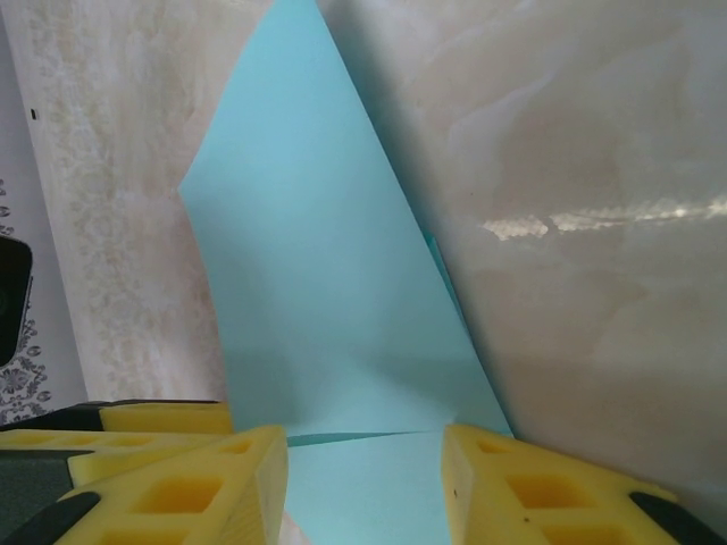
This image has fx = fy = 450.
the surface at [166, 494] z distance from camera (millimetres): 70
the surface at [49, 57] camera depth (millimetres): 346
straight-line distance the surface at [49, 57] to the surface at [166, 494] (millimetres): 406
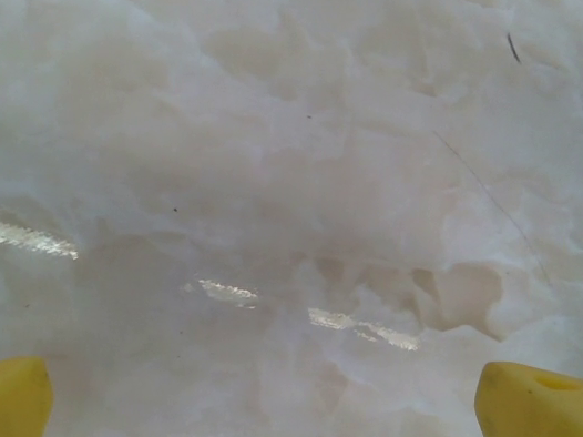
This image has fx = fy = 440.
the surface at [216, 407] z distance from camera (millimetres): 132
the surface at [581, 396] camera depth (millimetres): 77
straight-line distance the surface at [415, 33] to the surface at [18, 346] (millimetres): 168
